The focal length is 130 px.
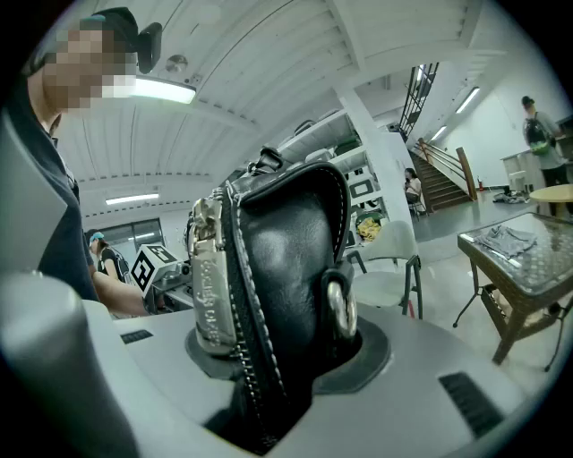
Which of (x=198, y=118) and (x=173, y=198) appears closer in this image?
(x=198, y=118)

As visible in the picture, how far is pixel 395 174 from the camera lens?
118.7cm

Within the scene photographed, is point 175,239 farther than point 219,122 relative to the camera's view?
Yes

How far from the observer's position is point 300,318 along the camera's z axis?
0.069 metres

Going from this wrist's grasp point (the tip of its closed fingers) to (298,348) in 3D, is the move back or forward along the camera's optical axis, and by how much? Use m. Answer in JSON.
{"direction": "back", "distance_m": 0.043}

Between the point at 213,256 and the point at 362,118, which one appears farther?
the point at 362,118

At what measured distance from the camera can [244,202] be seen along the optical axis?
0.076 meters

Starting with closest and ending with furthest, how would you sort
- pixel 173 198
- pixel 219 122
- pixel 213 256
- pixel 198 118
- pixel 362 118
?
pixel 213 256
pixel 362 118
pixel 198 118
pixel 219 122
pixel 173 198

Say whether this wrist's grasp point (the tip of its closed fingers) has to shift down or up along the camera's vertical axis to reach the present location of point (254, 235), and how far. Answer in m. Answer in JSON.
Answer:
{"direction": "up", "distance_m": 0.049}

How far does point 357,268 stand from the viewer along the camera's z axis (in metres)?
1.044

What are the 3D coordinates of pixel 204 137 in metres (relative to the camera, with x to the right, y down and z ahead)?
(-1.466, -1.624, 1.913)

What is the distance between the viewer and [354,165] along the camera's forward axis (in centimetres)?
150.1

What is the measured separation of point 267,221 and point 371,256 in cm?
117.6

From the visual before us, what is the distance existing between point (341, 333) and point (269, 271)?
0.053m

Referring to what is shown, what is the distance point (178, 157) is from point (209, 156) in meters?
0.654

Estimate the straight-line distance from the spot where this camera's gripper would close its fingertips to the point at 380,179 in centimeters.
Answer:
128.7

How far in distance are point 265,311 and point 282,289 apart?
15mm

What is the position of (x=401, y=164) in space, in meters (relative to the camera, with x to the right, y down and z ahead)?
(2.935, -1.660, 2.669)

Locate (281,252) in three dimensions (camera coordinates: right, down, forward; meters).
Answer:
(-0.003, 0.014, 0.078)

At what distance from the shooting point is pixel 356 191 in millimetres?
1319

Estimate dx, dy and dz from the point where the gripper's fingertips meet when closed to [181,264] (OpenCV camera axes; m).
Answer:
(-0.196, 0.015, 0.110)

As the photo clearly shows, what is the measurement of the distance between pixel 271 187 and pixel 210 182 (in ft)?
13.210

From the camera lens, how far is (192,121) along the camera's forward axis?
147.4 centimetres

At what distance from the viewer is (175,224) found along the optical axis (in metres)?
3.609

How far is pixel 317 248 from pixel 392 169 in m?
1.709

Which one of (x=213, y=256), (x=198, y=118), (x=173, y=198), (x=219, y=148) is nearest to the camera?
(x=213, y=256)

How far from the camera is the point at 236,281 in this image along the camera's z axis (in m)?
0.063
